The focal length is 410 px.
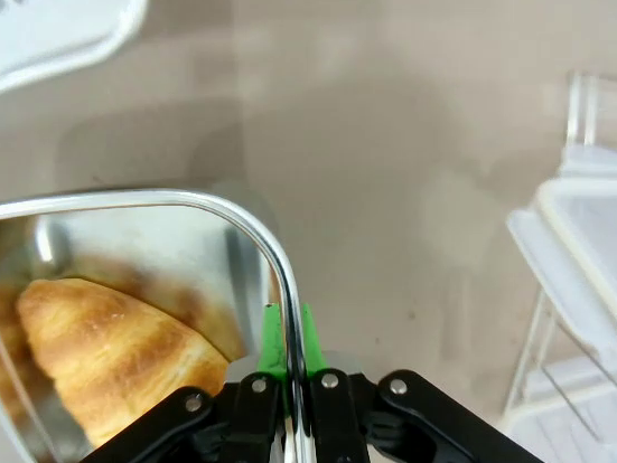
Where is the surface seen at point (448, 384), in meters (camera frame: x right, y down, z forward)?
(0.098, 0.106, 0.260)

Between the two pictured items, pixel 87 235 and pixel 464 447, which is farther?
pixel 87 235

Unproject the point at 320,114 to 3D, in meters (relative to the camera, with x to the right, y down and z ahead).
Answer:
(0.006, -0.056, 0.191)

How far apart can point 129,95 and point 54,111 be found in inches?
1.84

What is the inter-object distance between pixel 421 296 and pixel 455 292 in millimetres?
21

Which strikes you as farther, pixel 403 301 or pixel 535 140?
pixel 403 301

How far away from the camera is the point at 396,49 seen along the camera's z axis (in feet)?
0.590

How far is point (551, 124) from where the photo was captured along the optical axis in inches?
7.60

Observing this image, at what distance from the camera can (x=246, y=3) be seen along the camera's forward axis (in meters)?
0.170

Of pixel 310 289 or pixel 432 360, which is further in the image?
pixel 432 360

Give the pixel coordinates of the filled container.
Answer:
(114,200)

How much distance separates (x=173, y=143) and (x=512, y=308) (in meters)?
0.224

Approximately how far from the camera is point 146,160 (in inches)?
7.73

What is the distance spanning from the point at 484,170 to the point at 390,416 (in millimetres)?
153

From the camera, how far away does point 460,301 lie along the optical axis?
0.234 meters

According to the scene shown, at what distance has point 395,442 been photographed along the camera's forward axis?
9.7 centimetres

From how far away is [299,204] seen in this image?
8.19 inches

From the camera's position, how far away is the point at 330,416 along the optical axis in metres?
0.092
